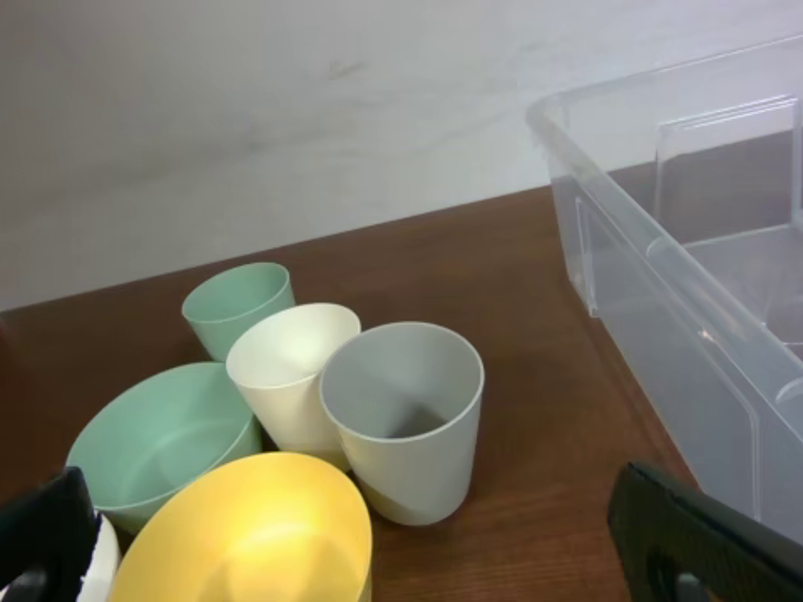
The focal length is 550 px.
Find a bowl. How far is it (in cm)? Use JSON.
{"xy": [258, 537], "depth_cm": 29.0}
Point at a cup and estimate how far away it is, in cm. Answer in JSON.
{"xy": [402, 375], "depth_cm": 28.9}
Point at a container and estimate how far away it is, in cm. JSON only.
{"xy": [718, 156], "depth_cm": 40.6}
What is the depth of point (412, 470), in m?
0.232
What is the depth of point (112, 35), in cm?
53.8
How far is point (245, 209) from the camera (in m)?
0.625
